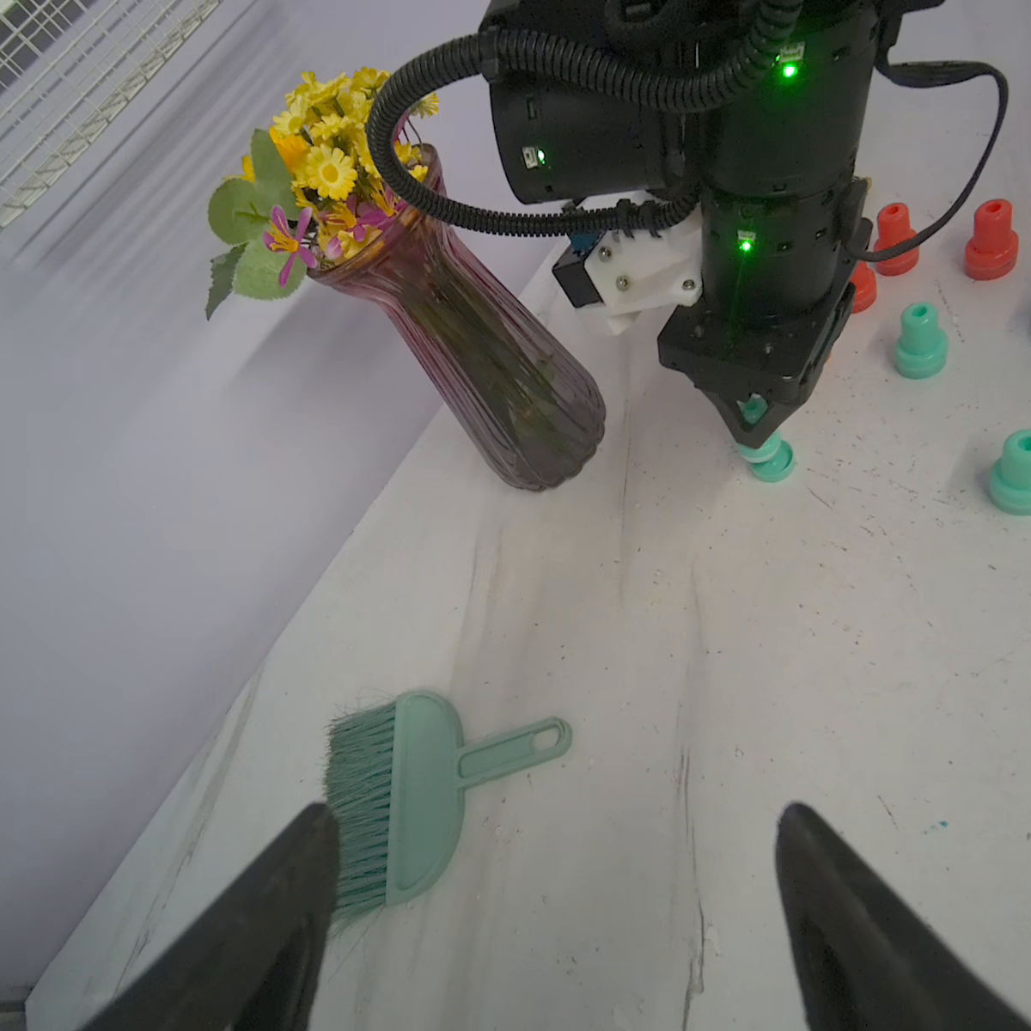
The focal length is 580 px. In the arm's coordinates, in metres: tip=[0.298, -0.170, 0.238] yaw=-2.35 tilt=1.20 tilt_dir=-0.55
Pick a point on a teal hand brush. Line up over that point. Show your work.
Teal hand brush: at (405, 794)
Spot straight below the gripper: (829, 934)
Offset right in the picture: about -0.241 m
Offset up in the picture: about 0.079 m
Picture right, in the arm's axes = (cos(yaw), sin(yaw)) = (cos(-2.35), sin(-2.35)) = (-0.703, -0.711)
Picture up, in the arm's axes = (-sin(yaw), cos(yaw)) = (0.711, -0.703)
Move = offset right * picture right + offset up * picture up = -0.241 * (-0.703, -0.711) + 0.079 * (0.711, -0.703) = (0.226, 0.116) m
Target = tip + move = (0.298, -0.170) + (0.226, 0.116) = (0.524, -0.054) m
Distance to move = sqrt(0.226^2 + 0.116^2) = 0.254 m
Lined up before moving (within 0.02 m)? 0.254 >= 0.02, so no
